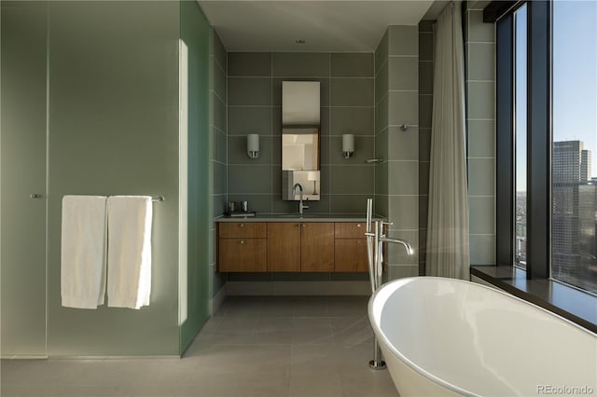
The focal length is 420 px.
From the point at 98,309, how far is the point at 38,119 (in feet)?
4.30

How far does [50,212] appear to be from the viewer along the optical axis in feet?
9.03

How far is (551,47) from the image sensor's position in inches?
113

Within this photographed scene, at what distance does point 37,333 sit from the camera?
2.76m

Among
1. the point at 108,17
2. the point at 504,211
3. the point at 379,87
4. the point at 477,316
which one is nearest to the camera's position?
the point at 477,316

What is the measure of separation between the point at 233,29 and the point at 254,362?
2.83 m

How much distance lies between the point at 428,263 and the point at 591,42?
211 cm

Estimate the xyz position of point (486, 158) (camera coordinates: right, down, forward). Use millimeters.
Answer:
(1596, -337, 3551)

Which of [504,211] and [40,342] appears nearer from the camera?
[40,342]

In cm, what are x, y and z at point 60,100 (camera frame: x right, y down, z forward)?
(-156, -65, 274)

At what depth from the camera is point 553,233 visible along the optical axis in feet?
9.57

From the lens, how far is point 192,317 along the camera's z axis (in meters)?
3.07

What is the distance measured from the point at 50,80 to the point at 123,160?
0.71 meters

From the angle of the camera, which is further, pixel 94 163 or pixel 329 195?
pixel 329 195

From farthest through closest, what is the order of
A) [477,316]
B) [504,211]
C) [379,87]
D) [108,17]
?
[379,87]
[504,211]
[108,17]
[477,316]

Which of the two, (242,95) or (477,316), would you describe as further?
(242,95)

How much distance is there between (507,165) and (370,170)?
1.35 metres

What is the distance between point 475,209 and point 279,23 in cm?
234

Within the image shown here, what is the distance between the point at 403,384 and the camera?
151cm

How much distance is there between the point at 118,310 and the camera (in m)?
2.75

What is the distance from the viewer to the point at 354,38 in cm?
401

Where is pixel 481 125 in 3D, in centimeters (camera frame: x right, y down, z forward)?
(156, -62, 355)

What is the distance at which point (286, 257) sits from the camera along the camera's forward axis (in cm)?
388
